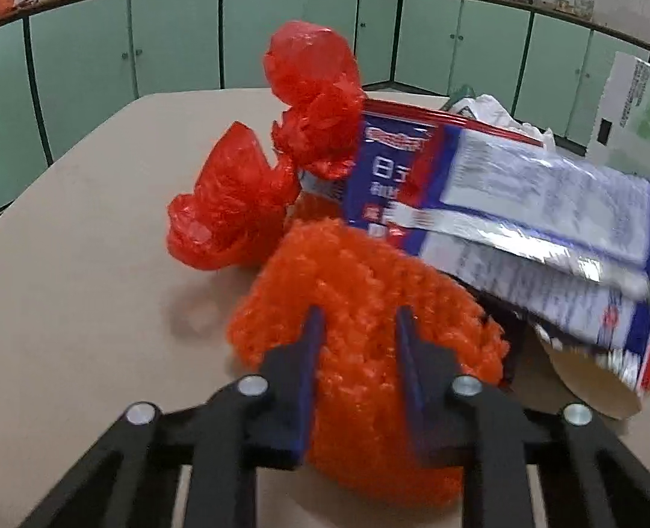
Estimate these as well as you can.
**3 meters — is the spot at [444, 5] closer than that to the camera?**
yes

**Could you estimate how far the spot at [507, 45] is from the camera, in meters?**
1.695 meters

